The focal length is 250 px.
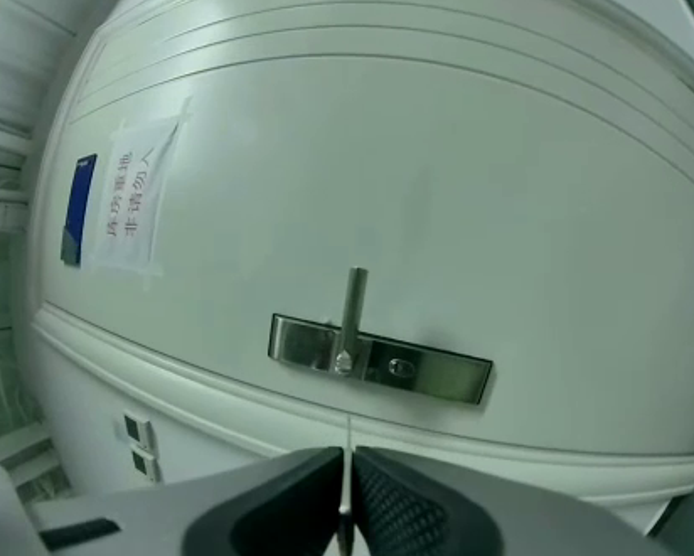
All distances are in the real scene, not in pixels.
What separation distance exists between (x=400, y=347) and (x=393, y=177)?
0.772 feet

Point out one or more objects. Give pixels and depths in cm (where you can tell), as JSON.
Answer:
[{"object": "door notice", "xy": [133, 209], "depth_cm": 42.9}, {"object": "key", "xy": [344, 531]}, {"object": "door lock", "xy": [393, 366], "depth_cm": 33.0}]

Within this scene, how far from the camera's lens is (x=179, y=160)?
1.348 feet

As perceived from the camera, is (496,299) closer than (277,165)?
Yes

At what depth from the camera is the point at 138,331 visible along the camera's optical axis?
425 mm

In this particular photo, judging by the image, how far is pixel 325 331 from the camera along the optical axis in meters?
0.348

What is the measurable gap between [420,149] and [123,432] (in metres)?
0.863

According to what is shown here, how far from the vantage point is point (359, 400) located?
13.65 inches

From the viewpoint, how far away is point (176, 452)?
0.405 meters

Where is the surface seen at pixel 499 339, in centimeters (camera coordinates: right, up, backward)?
(21.4, -8.0, -31.5)

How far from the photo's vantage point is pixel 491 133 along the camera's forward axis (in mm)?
326

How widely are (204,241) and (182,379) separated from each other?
0.254 meters

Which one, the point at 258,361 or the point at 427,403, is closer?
the point at 427,403

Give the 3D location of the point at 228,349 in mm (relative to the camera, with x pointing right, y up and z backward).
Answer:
(-198, -114, -386)

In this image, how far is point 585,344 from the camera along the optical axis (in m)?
0.289

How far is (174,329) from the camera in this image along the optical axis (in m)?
0.407

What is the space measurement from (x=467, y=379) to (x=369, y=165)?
0.331 metres
